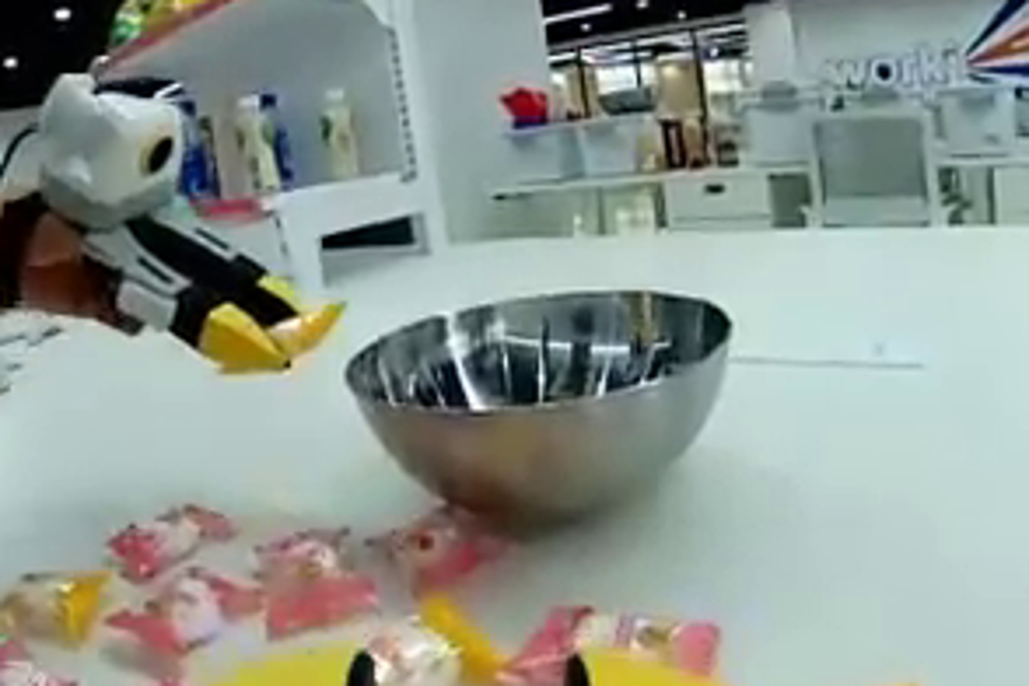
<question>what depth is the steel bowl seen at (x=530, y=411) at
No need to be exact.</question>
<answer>roughly 29cm</answer>
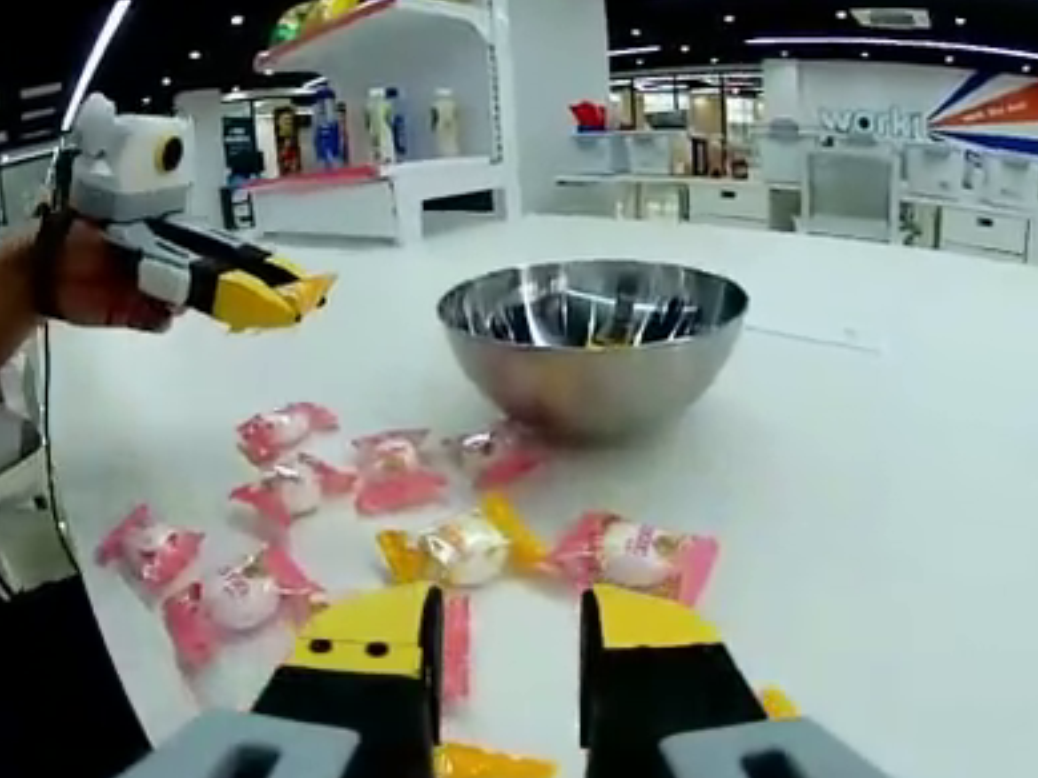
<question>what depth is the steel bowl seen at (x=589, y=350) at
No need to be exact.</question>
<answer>roughly 27cm</answer>
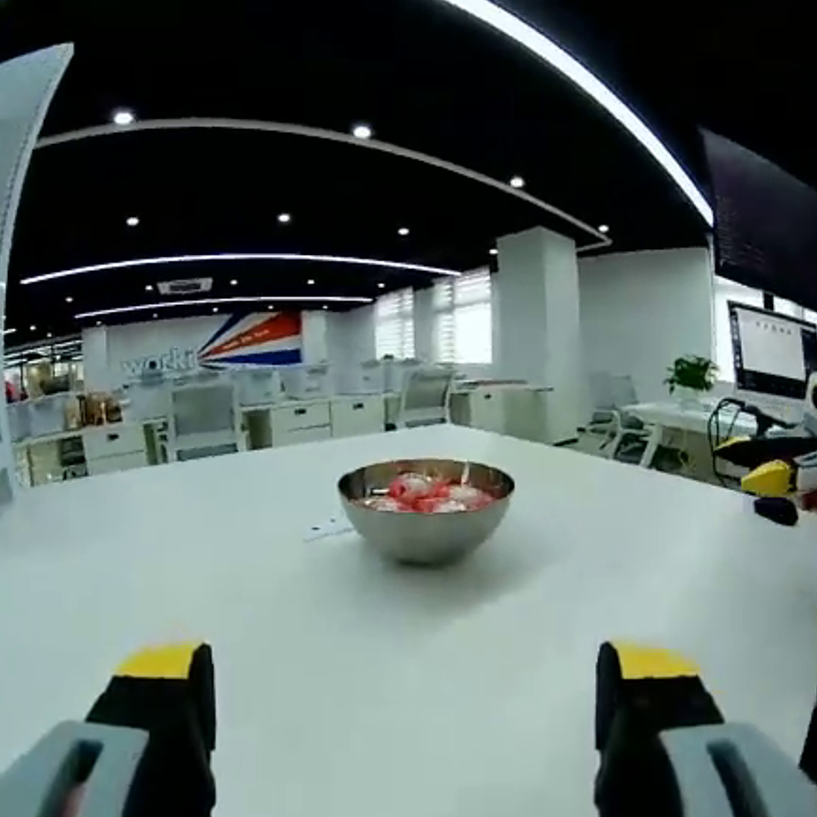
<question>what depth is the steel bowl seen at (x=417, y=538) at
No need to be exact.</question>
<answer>roughly 39cm</answer>
